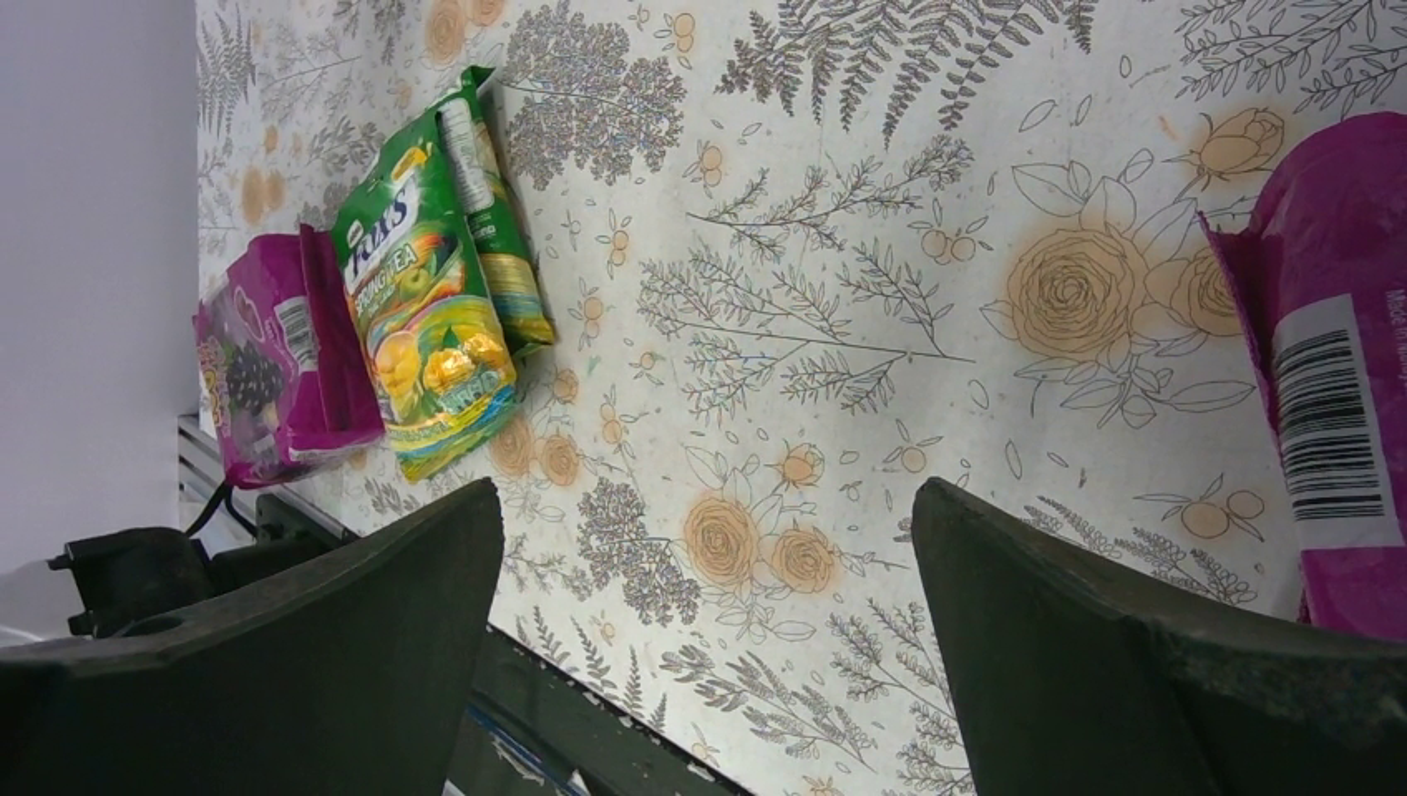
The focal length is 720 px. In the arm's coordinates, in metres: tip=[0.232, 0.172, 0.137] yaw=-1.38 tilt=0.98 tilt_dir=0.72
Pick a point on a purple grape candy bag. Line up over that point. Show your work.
Purple grape candy bag: pixel (1316, 274)
Where the gripper would land: (938, 433)
Error right in the image ≈ 0.099 m
Error up in the image ≈ 0.044 m
Image right, in the arm's axes = (cos(yaw), sin(yaw)) = (cos(-1.38), sin(-1.38)) = (0.190, -0.982)
Image up, in the arm's axes = (-sin(yaw), cos(yaw)) = (0.982, 0.190)
Move = error right × image right + error up × image up = 0.099 × (0.190, -0.982) + 0.044 × (0.982, 0.190) = (0.062, -0.089) m
Goal = tip + move = (0.232, 0.172) + (0.062, -0.089) = (0.294, 0.083) m
Length of the move = √(0.062² + (-0.089)²) = 0.108 m
Lined up before moving (within 0.02 m)? 0.108 ≥ 0.02, so no
